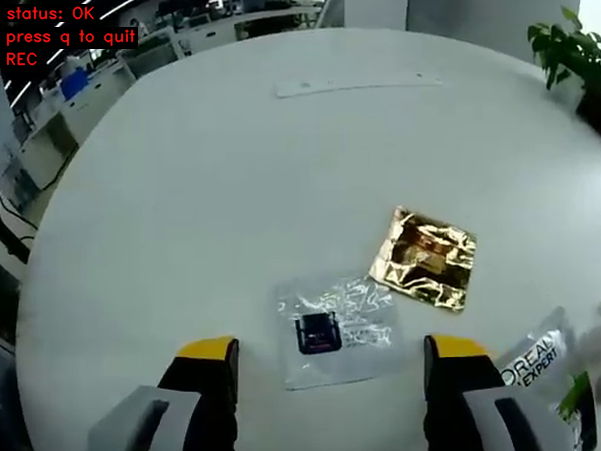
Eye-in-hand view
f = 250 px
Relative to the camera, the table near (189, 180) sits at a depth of 208 mm.
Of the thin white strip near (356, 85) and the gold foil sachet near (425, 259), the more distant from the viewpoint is the thin white strip.
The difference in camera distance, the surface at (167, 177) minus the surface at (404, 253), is 74 mm.
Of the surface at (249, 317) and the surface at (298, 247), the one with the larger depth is the surface at (298, 247).
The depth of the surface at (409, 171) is 185 mm.
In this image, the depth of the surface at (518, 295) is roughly 110 mm.
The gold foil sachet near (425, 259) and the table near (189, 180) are 204 mm apart.
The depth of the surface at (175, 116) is 305 mm.
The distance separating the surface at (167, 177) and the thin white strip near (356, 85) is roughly 267 mm.
